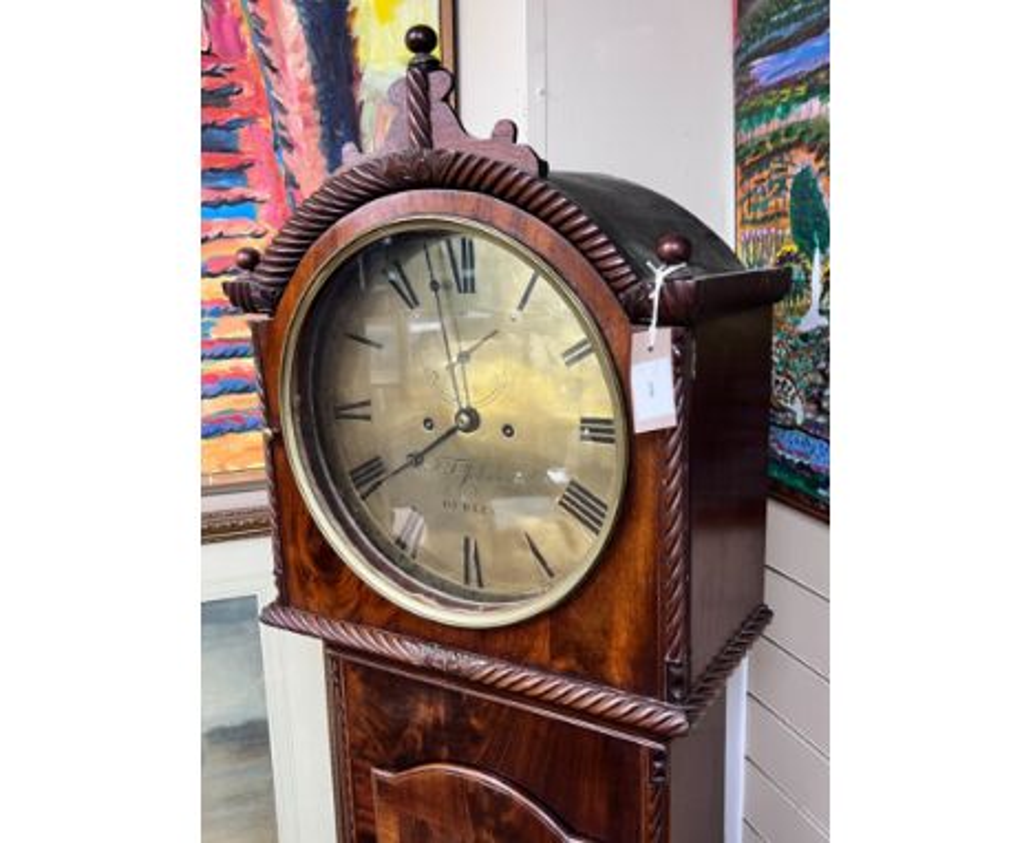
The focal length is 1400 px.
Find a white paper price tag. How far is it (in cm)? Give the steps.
Pixel: (652, 382)
Edge pixels: (647, 332), (654, 429)
Apparent size = √((654 − 647)² + (429 − 332)²) = 97 px
Actual size ≈ 7.3 cm
Depth = focal length × actual size ÷ apparent size = 1400 × 7.3 ÷ 97 = 105.4 cm
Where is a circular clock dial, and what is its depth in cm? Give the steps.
Pixel: (453, 422)
Edge pixels: (391, 228), (524, 616)
Apparent size = √((524 − 391)² + (616 − 228)²) = 410 px
Actual size ≈ 34.1 cm
Depth = focal length × actual size ÷ apparent size = 1400 × 34.1 ÷ 410 = 116.4 cm
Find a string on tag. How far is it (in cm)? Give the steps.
Pixel: (656, 292)
Edge pixels: (650, 349), (665, 265)
Apparent size = √((665 − 650)² + (349 − 265)²) = 85 px
Actual size ≈ 6.3 cm
Depth = focal length × actual size ÷ apparent size = 1400 × 6.3 ÷ 85 = 103.8 cm
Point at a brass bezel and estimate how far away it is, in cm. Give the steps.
Pixel: (329, 521)
Edge pixels: (409, 217), (466, 627)
Apparent size = √((466 − 409)² + (627 − 217)²) = 414 px
Actual size ≈ 35.6 cm
Depth = focal length × actual size ÷ apparent size = 1400 × 35.6 ÷ 414 = 120.4 cm
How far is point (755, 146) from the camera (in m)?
1.396
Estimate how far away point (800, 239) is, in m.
1.326
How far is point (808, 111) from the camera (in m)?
1.291
